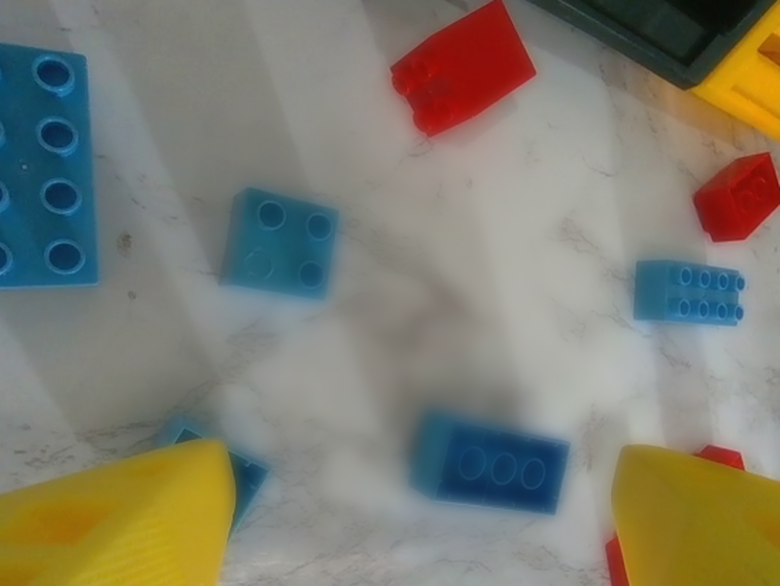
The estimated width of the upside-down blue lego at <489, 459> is 3.0 centimetres.
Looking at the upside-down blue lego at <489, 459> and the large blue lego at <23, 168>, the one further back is the upside-down blue lego.
